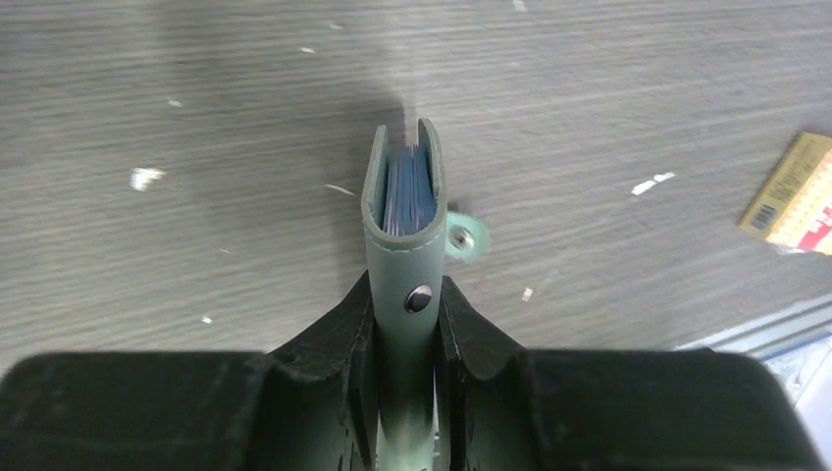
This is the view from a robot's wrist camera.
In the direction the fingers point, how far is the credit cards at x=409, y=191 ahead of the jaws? Still 0.5 cm.
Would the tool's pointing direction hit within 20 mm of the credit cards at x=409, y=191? No
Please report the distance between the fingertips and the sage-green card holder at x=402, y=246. approx 6.4 cm
